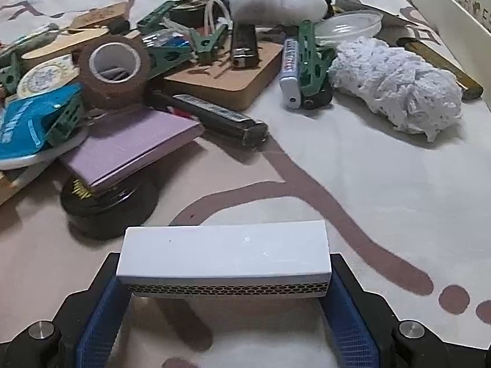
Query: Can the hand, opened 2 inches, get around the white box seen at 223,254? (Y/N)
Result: Y
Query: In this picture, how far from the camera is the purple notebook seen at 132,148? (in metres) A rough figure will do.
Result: around 0.17 metres
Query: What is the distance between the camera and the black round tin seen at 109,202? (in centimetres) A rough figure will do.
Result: around 15 centimetres
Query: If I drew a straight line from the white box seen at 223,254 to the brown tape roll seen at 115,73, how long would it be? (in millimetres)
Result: around 137 millimetres
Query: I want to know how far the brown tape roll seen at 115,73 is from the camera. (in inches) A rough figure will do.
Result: around 8 inches
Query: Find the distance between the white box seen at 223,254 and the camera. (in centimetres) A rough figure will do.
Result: around 10 centimetres
